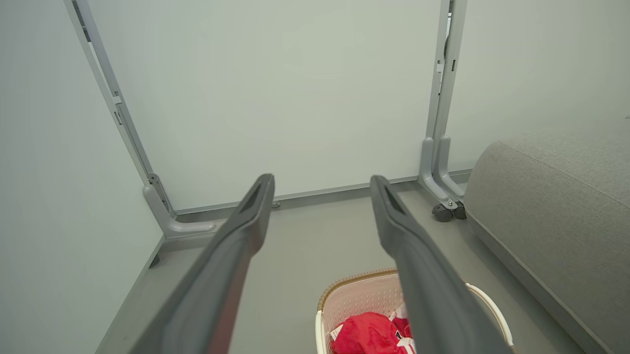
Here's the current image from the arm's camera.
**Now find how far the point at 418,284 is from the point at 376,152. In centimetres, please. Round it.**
About 83 centimetres

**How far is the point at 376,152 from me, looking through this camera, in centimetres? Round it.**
About 87 centimetres

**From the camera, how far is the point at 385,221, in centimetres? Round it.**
About 9 centimetres

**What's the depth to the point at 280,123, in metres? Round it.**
About 0.77 metres

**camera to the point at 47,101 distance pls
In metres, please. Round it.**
About 0.41 metres

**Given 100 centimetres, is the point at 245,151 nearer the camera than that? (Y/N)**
Y

